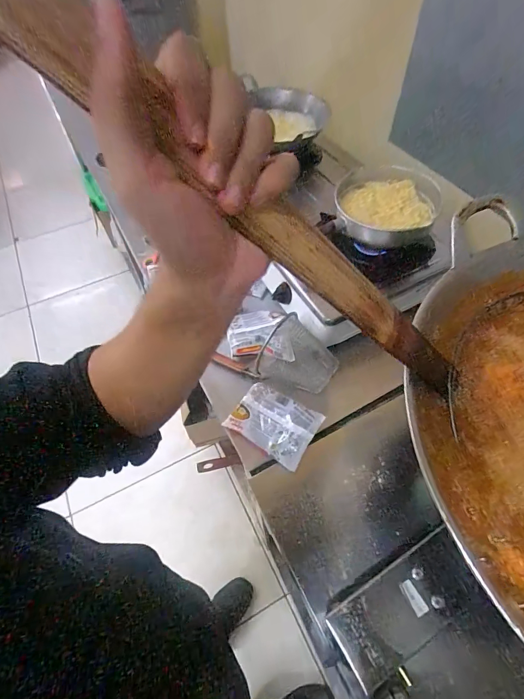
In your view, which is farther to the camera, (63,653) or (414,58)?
(414,58)

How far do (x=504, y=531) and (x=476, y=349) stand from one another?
19.9 centimetres

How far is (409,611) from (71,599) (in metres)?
0.398

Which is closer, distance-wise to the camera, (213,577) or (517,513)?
(517,513)

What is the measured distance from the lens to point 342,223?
0.683 m

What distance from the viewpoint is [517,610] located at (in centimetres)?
28.5

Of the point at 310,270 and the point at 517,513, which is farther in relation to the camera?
the point at 517,513

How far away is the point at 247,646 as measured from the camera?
1163 millimetres

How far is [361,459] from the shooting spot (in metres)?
0.629

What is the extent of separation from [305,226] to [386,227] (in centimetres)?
52.2

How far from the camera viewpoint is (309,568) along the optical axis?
546mm

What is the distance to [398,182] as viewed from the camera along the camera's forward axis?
2.510 feet

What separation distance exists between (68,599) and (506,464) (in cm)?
44.6

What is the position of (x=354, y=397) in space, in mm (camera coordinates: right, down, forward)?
(185, 97, 724)

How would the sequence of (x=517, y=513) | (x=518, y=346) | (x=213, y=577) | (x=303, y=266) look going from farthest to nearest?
1. (x=213, y=577)
2. (x=518, y=346)
3. (x=517, y=513)
4. (x=303, y=266)

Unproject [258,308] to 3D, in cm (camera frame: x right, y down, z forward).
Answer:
(-0.8, -9.1, 81.0)

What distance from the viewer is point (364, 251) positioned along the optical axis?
0.739 metres

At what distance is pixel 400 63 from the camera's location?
1.090m

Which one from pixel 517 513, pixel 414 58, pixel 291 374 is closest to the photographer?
pixel 517 513

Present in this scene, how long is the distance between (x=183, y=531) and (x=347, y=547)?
3.672 feet

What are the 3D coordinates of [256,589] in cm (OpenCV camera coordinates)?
(-1.8, 83.6, 125.6)

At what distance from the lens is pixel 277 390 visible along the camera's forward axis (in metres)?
0.694

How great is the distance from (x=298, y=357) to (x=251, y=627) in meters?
1.033
